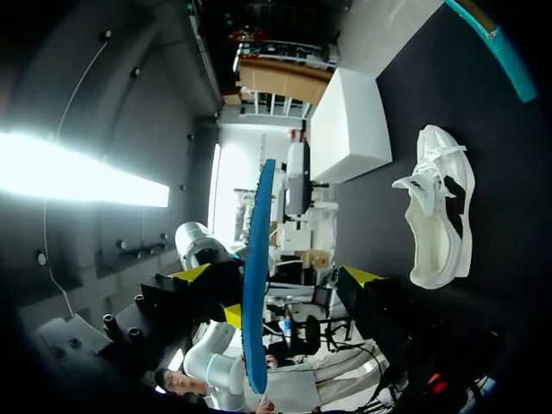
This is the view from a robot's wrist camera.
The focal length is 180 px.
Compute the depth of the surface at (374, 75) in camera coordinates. 1422 millimetres
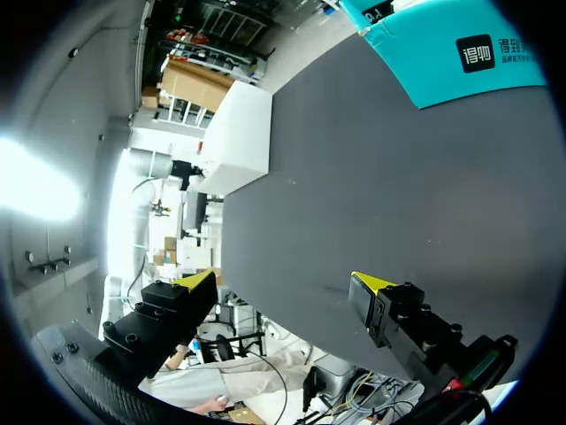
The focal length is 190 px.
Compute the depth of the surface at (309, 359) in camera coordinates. 1149 millimetres
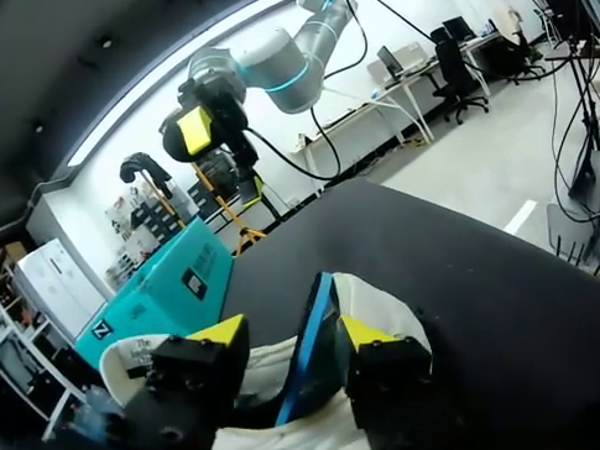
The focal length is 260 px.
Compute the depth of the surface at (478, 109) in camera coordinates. 2406 millimetres
